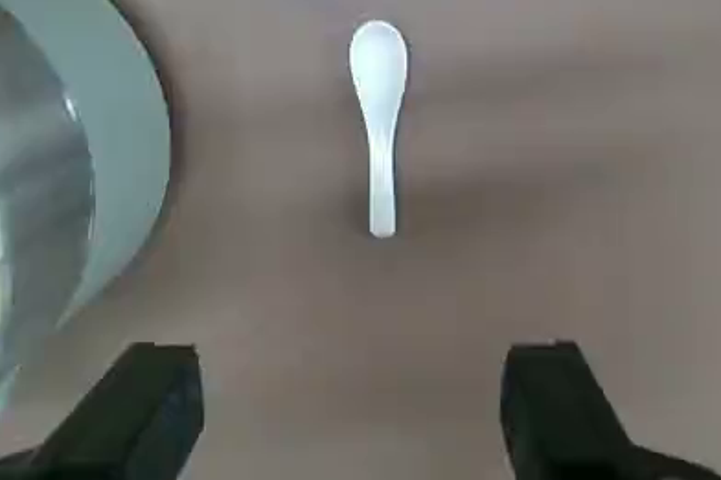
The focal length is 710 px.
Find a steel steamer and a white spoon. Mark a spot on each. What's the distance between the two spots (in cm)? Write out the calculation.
Steel steamer: at (87, 129), depth ≈ 33.9 cm
White spoon: at (381, 129), depth ≈ 46.4 cm
Gap across the image ≈ 13.7 cm
Depth gap = 46.4 - 33.9 = 12.5 cm
Distance = √(gap across the image² + depth gap²) = √(13.7² + 12.5²) = 18.5 cm
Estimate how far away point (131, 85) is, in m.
0.401
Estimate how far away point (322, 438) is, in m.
0.523
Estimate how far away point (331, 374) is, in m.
0.512
